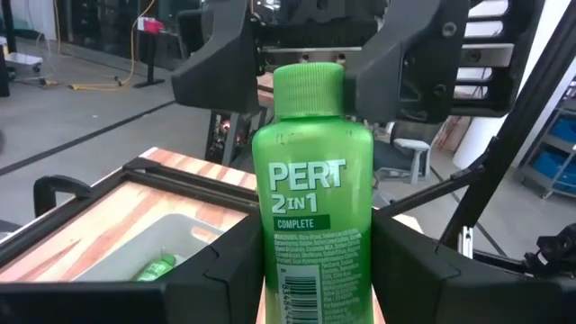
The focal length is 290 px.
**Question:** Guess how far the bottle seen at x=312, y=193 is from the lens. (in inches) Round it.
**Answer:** 3 in.

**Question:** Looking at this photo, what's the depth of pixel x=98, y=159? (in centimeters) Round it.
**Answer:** 229 cm.

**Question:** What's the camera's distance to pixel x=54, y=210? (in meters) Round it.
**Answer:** 0.49 m.

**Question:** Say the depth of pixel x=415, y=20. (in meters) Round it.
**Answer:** 0.11 m.

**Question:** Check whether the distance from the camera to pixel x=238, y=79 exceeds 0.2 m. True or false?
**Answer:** False.

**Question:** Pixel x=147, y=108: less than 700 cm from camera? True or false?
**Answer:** True.

